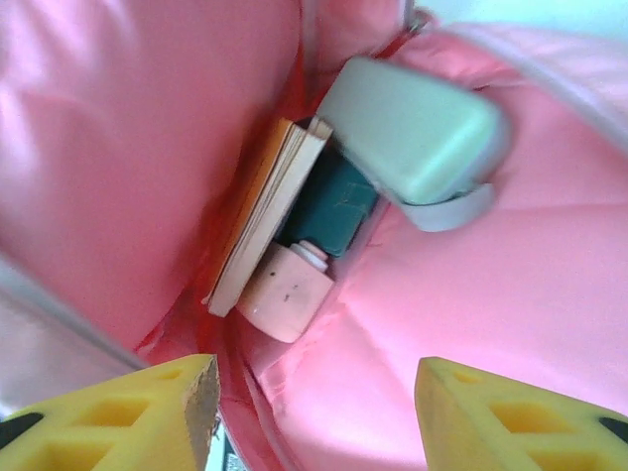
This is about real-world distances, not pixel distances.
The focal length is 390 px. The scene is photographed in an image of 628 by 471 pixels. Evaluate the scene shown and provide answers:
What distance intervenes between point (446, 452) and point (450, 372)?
0.049ft

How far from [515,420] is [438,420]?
0.048 feet

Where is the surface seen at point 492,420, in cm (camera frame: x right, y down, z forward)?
(2.9, 3.0, 6.3)

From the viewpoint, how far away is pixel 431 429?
8.3 cm

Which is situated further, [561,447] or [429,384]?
[429,384]

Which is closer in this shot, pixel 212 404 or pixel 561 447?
pixel 561 447

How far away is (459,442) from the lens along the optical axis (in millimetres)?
68

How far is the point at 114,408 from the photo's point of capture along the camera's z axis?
0.233ft

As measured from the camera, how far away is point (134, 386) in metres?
0.074

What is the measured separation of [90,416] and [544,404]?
0.080m

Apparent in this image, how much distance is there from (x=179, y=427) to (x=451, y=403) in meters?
0.050

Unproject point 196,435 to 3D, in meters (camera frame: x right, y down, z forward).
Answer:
(-0.024, 0.041, 0.079)

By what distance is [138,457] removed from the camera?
0.054 meters

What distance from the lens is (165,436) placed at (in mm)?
63

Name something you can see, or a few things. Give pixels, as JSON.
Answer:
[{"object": "book", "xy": [256, 221]}]

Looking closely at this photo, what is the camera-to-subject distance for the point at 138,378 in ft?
0.253

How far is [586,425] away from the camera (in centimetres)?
6.1
